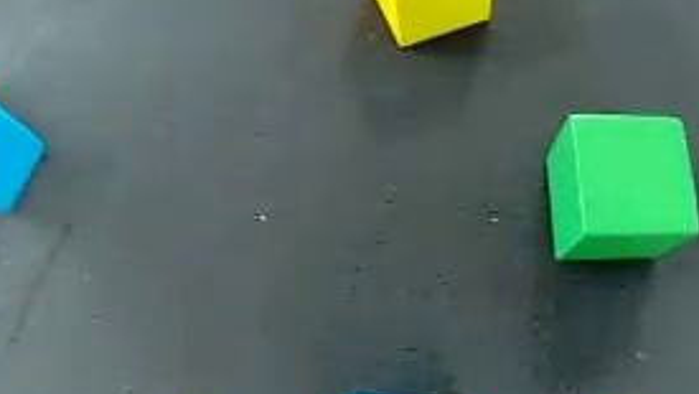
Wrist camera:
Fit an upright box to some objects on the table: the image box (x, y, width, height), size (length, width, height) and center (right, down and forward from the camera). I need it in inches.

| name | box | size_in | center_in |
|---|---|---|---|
| green cube | [546, 114, 153, 145] | [1.4, 1.3, 1.1] | [2.7, 0.0, 4.9] |

